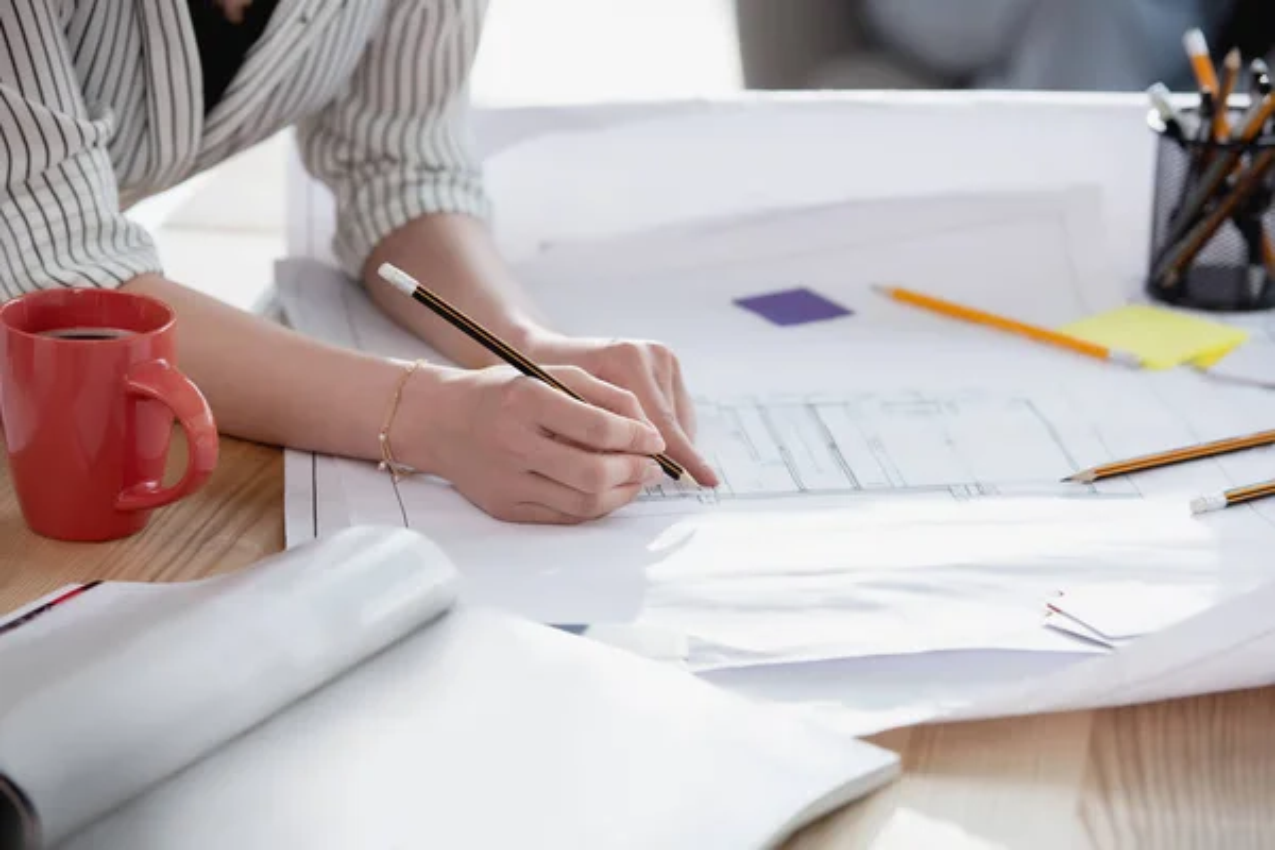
Looking at the purple sticky note at 793,307 and the gold bracelet at 389,421, the one further back is the purple sticky note.
The longest measurement of the yellow sticky note at 1159,334 is around 0.1 m.
The yellow sticky note at 1159,334 has a depth from the camera of 1.6 m.
